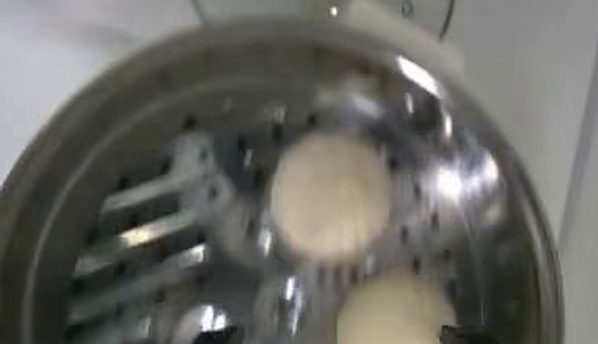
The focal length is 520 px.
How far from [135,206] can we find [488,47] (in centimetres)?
41.7

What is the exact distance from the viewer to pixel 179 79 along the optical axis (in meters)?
0.290

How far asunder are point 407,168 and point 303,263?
0.314 feet

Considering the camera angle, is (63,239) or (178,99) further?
(178,99)

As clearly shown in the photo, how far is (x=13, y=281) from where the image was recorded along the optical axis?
245 millimetres

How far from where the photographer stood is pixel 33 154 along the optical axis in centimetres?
23.3

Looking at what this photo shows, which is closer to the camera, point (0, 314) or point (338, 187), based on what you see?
point (0, 314)

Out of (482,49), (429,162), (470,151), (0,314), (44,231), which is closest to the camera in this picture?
(0,314)

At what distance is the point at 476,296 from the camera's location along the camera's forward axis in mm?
335

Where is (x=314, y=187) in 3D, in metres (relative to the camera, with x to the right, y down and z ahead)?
(0.009, 0.009, 0.291)

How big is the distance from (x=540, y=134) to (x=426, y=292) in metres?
0.331

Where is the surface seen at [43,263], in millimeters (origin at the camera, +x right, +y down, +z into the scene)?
(-135, 48, 273)

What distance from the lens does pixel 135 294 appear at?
29.5cm

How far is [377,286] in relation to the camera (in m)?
0.304

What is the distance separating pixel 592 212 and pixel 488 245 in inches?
10.20

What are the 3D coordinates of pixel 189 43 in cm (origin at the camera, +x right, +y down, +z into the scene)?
(-5.2, -6.1, 25.5)

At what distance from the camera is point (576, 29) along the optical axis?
22.93 inches

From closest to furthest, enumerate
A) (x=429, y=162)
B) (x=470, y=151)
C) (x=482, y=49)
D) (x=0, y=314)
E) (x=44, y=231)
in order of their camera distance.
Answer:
(x=0, y=314), (x=44, y=231), (x=470, y=151), (x=429, y=162), (x=482, y=49)

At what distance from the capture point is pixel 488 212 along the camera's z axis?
31.6 cm

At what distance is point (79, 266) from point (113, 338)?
0.045 m

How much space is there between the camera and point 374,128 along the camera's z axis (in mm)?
340

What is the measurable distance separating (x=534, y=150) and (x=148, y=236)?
423mm
